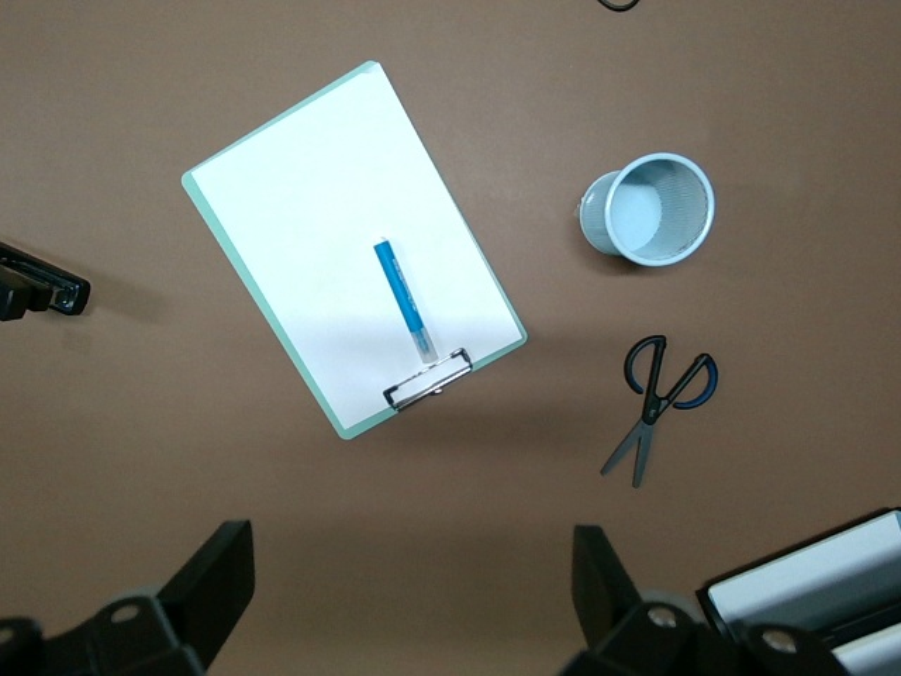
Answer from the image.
Panning which way, left or right, would be a mistake if you want the clipboard at [299, 200] centred in the shot? Answer in JSON. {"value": "right"}
With the camera turning leftward, would whatever is at the centre of the current view leave the shot later or earlier than the clipboard at [299, 200]? Answer in JSON. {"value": "earlier"}
